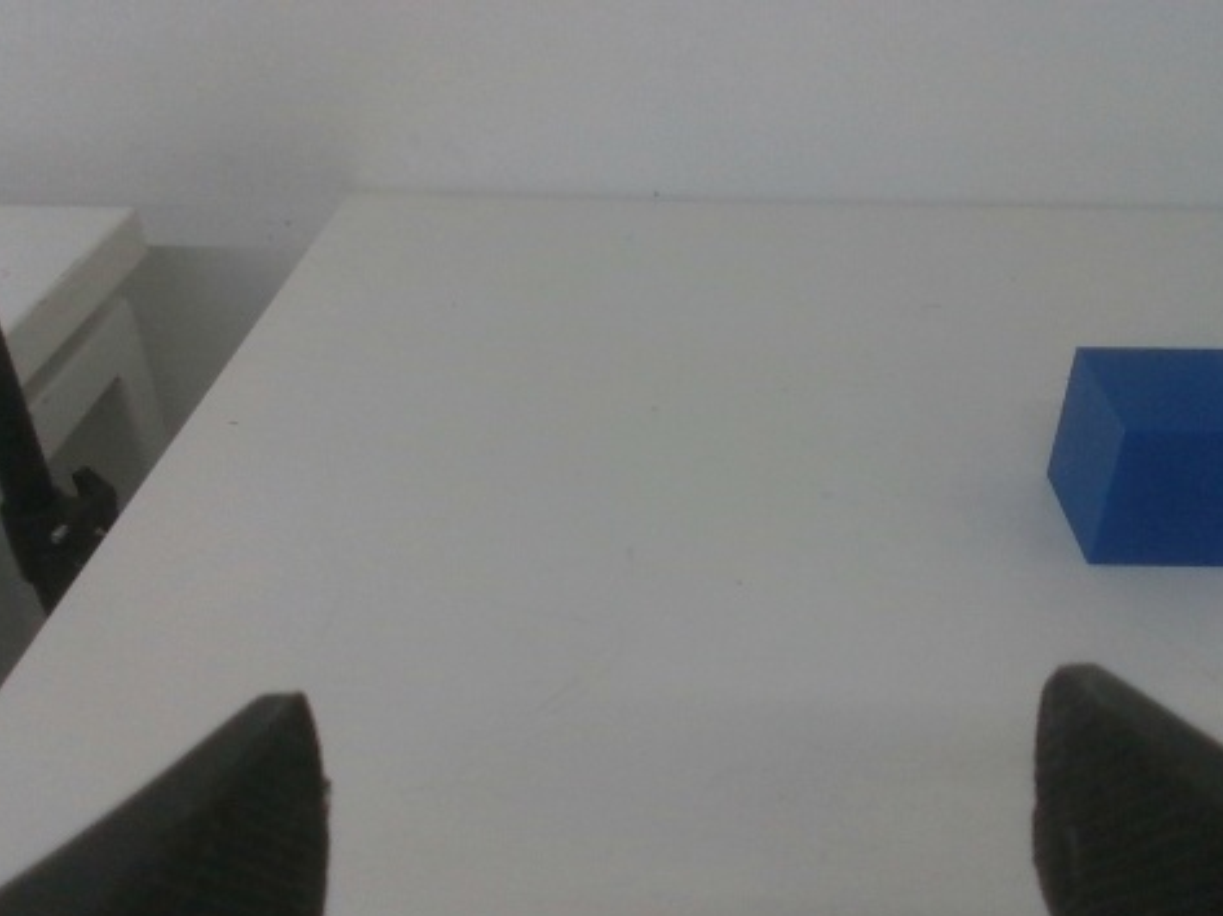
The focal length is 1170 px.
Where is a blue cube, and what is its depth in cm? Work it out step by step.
Pixel: (1177, 430)
Edge pixels: (1170, 565), (1174, 350)
Size in the image = √((1174 - 1170)² + (565 - 350)²) = 215 px
Actual size ≈ 6.7 cm
Depth = focal length × actual size / size in the image = 1170 × 6.7 / 215 = 36.5 cm
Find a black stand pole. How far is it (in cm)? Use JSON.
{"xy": [58, 526], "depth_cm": 46.2}
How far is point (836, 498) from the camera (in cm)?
39.7
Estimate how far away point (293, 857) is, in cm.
10.8
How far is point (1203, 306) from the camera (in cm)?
51.4
